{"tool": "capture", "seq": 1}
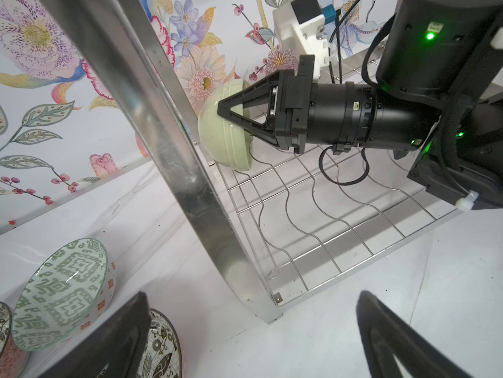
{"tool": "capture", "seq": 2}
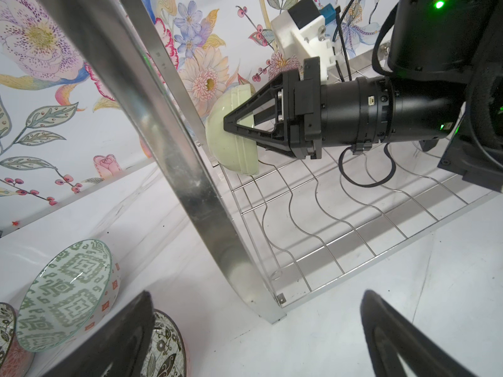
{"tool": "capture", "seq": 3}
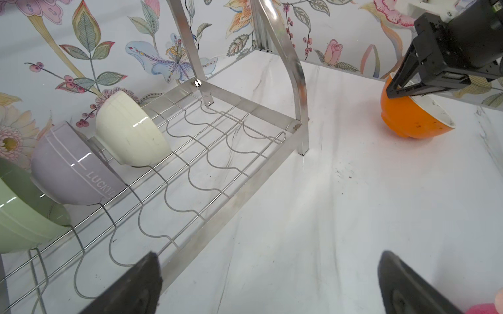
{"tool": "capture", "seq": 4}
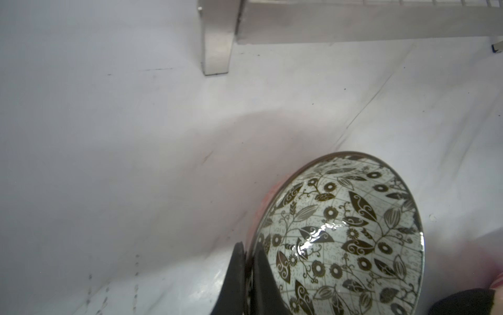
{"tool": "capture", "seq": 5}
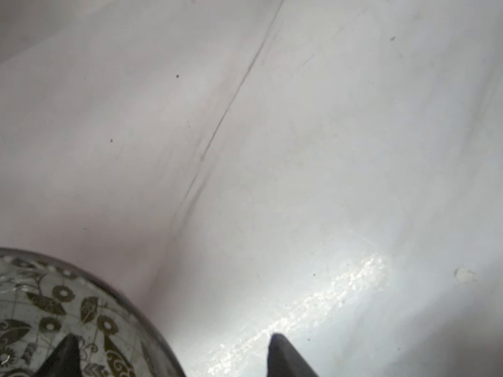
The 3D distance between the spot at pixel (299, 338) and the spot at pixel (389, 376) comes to 4.5 cm.
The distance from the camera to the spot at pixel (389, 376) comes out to 16.6 cm.
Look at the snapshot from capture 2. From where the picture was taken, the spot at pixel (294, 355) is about 22.4 cm away.
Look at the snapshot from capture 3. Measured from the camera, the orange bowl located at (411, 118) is 29.8 cm away.
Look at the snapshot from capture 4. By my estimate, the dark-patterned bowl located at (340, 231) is 14.4 cm from the camera.
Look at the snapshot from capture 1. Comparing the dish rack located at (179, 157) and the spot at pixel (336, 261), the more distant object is the spot at pixel (336, 261).
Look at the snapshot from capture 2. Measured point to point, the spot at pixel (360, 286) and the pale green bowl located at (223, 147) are 22.4 cm apart.
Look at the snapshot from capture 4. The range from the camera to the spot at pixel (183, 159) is 13.5 cm.
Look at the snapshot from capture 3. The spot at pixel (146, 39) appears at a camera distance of 52.5 cm.
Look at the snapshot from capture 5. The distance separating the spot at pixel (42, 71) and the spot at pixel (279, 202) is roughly 12.0 cm.
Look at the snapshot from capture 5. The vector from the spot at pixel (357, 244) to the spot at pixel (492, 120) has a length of 8.6 cm.
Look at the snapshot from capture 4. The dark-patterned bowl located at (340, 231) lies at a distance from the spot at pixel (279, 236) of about 5.2 cm.
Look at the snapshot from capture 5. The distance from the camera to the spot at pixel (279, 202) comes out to 15.1 cm.
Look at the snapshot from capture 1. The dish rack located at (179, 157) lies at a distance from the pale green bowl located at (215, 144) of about 16.6 cm.
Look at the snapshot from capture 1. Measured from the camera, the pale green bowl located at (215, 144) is 26.6 cm away.
